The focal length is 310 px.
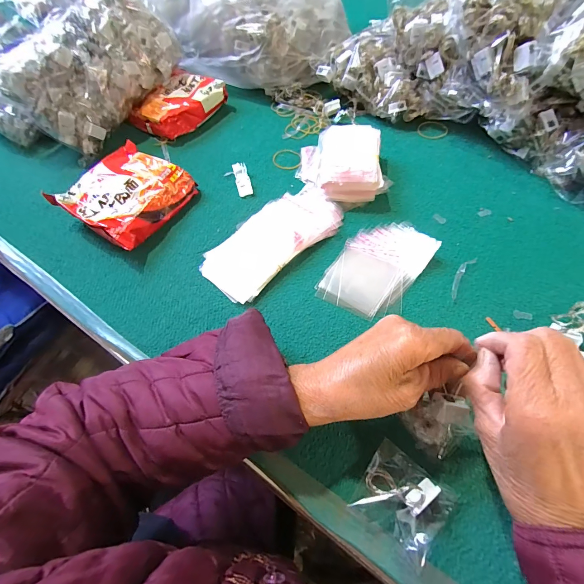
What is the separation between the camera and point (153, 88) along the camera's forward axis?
529mm

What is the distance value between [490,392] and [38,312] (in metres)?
0.74

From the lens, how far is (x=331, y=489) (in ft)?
0.84

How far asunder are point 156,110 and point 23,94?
17.3 cm

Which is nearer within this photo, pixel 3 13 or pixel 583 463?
pixel 583 463

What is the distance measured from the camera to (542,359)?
0.611 feet

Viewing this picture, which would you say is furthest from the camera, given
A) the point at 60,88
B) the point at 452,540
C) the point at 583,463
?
the point at 60,88

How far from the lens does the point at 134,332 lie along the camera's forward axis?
0.34m

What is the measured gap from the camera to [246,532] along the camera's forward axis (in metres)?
0.36

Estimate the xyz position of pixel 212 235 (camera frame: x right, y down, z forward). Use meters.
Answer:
(-0.105, -0.074, 0.407)

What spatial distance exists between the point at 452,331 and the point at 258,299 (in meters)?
0.20

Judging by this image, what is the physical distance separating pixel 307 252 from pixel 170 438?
244mm

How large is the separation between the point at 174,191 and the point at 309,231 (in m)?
0.19

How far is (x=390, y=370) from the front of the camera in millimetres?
206

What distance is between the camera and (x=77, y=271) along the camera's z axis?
38.5cm

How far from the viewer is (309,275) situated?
1.194 feet

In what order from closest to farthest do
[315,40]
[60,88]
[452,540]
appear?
[452,540] < [60,88] < [315,40]

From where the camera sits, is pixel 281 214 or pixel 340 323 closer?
pixel 340 323

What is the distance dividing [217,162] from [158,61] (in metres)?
0.21

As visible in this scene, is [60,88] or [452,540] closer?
[452,540]

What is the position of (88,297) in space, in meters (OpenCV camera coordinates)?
(-0.247, 0.006, 0.375)

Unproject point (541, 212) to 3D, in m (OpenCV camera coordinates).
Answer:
(0.318, -0.101, 0.393)

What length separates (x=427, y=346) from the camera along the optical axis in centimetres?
20.5
